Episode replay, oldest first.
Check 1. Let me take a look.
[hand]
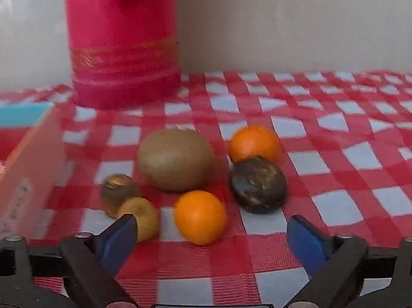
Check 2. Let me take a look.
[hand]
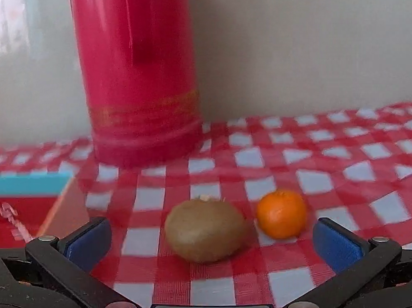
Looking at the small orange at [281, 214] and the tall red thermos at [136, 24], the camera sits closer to the small orange.
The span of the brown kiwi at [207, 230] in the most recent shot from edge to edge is 61 millimeters.
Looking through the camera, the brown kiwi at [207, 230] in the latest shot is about 208 millimeters away.
